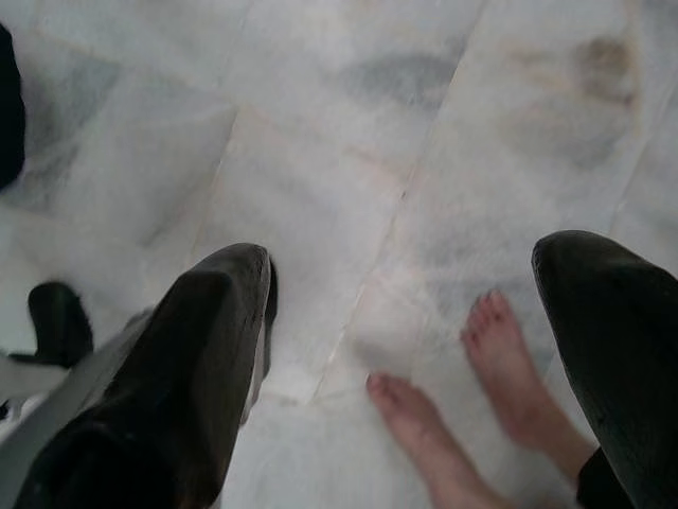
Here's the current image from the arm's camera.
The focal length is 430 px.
does the camera sit more than 0.05 meters from the spot at (580, 306)
Answer yes or no.
Yes.
What is the depth value of the spot at (123, 249), in metres? Just the number.
0.625
am i right that the spot at (307, 54) is further from camera than the spot at (618, 333)
Answer yes or no.
Yes.
What's the distance to the spot at (511, 66) from the camera position, in metres? Just the number.
0.669
Distance of the spot at (15, 175) from the lens, in metres? Just the number.
0.607
What's the distance to the spot at (523, 232) from the camera position, in metres? Just the number.
0.684
dist the spot at (523, 232) to the spot at (511, 66), in metres? Just the number.
0.262
